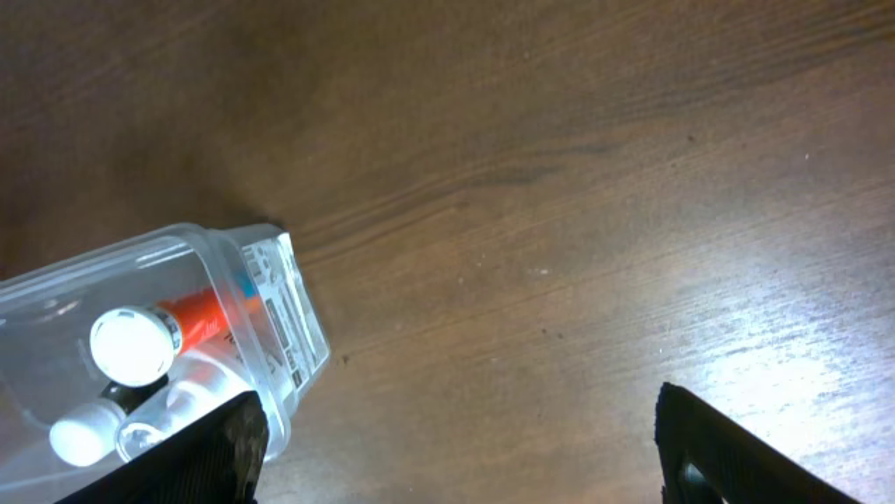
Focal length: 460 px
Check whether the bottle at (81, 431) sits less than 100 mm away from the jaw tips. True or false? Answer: False
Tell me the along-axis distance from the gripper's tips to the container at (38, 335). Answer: 231 mm
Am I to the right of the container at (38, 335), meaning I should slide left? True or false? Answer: True
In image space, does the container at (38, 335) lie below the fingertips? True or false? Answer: False
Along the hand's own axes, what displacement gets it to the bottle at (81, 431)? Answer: Left by 188 mm, down by 111 mm, forward by 100 mm
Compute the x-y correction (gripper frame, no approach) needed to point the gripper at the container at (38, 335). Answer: Left by 333 mm, down by 145 mm
